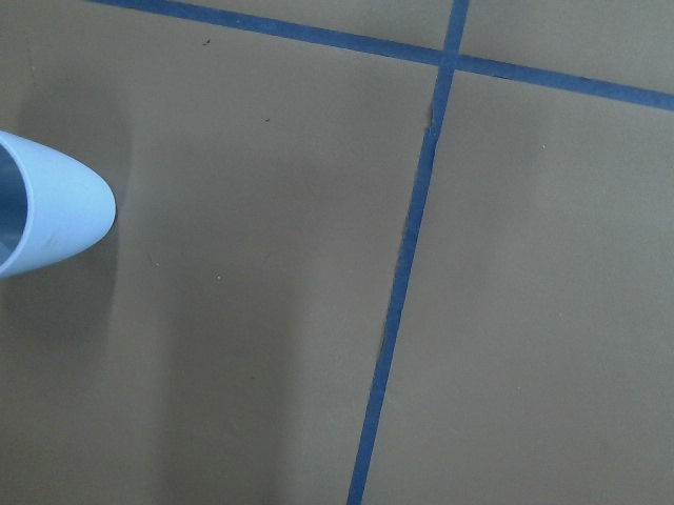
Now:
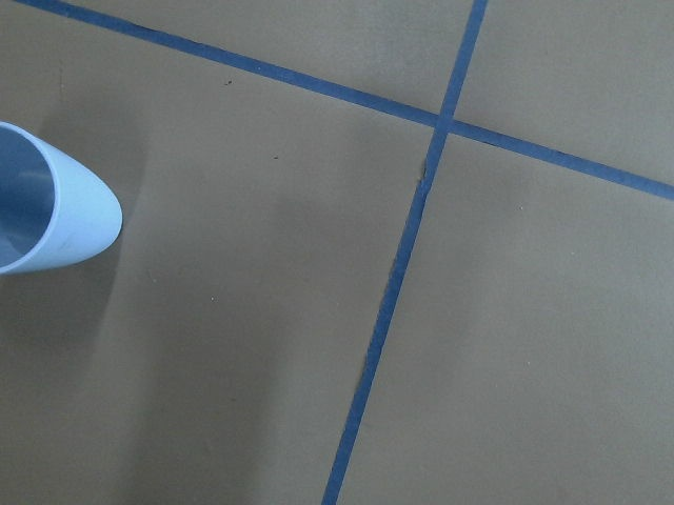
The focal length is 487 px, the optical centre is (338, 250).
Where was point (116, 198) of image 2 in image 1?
[105, 183]
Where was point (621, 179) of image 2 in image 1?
[656, 101]
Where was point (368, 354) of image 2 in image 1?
[387, 320]
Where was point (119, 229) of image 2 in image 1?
[114, 215]
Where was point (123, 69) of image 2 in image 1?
[93, 41]
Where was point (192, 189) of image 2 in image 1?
[183, 165]
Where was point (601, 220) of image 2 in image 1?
[635, 150]
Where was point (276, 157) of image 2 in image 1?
[268, 119]
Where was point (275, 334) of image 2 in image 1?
[288, 308]
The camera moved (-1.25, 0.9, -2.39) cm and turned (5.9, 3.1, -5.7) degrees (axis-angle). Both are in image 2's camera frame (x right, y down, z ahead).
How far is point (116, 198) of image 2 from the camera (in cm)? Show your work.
Match in image 1: (105, 183)
Lens distortion: small
With the camera's turn undone = (105, 183) rotated by (-5.9, -3.1, 5.7) degrees = (80, 208)
Disparity in x = 80 - 116 = -36 px
Pixels from centre = 80 - 338 = -258 px
Depth = (focal length * move right - pixels from centre * move ahead) / disparity = (487 * (-1.25) - (-258) * (-2.39)) / (-36) = (-608.75 - 616.62) / (-36) = -1225.37 / (-36) = 34.0 cm
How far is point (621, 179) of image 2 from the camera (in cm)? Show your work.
Match in image 1: (656, 101)
Lens distortion: small
With the camera's turn undone = (656, 101) rotated by (-5.9, -3.1, 5.7) degrees = (623, 187)
Disparity in y = 187 - 179 = 8 px, too small to triangulate
Depth ≈ 35.5 cm
